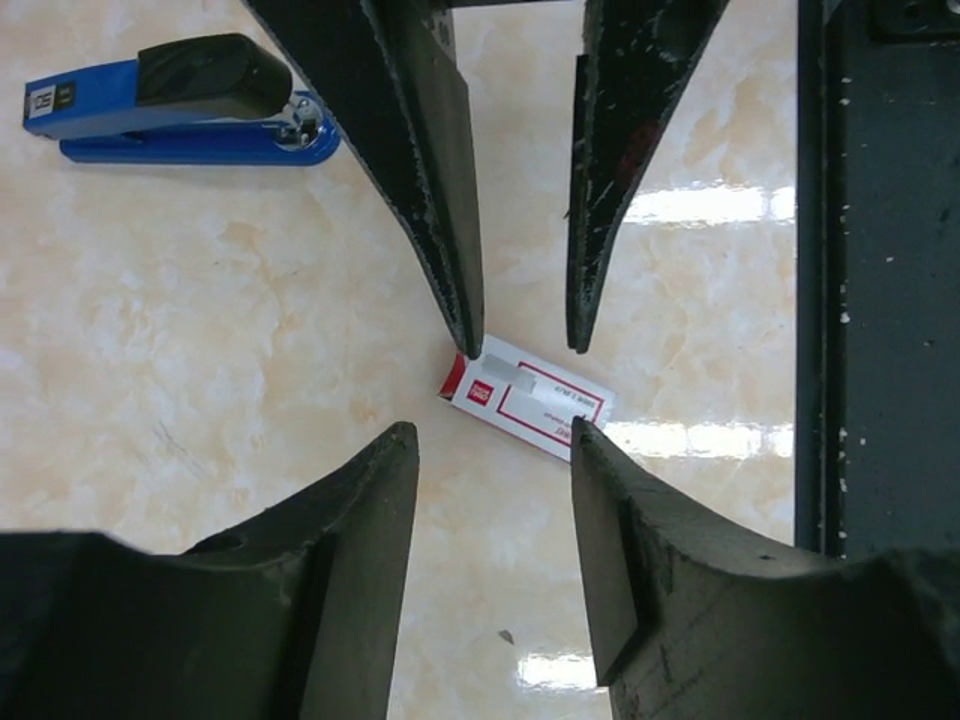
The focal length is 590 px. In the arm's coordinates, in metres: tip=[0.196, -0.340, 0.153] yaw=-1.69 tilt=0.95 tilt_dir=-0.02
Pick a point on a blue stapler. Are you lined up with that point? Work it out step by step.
Blue stapler: at (201, 101)
Where the gripper would land, going straight down: (530, 420)
Error right in the picture: about -0.132 m
Error up in the picture: about 0.133 m
Picture right, in the arm's axes = (cos(yaw), sin(yaw)) = (cos(-1.69), sin(-1.69)) = (-0.119, -0.993)
Picture up, in the arm's axes = (-sin(yaw), cos(yaw)) = (0.993, -0.119)
Move = error right * picture right + error up * picture up = -0.132 * (-0.119, -0.993) + 0.133 * (0.993, -0.119) = (0.148, 0.115) m
Goal = tip + move = (0.196, -0.340) + (0.148, 0.115) = (0.344, -0.225) m
Distance to move = sqrt(0.148^2 + 0.115^2) = 0.187 m
Lined up (within 0.02 m)? 0.187 >= 0.02, so no
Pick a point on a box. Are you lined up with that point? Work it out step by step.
Box: at (507, 389)
Where the gripper would land, going straight down: (530, 420)
Error right in the picture: about -0.011 m
Error up in the picture: about 0.015 m
Picture right, in the arm's axes = (cos(yaw), sin(yaw)) = (cos(-1.69), sin(-1.69)) = (-0.119, -0.993)
Picture up, in the arm's axes = (-sin(yaw), cos(yaw)) = (0.993, -0.119)
Move = error right * picture right + error up * picture up = -0.011 * (-0.119, -0.993) + 0.015 * (0.993, -0.119) = (0.016, 0.009) m
Goal = tip + move = (0.196, -0.340) + (0.016, 0.009) = (0.212, -0.331) m
Distance to move = sqrt(0.016^2 + 0.009^2) = 0.018 m
Lined up (within 0.02 m)? 0.018 < 0.02, so yes
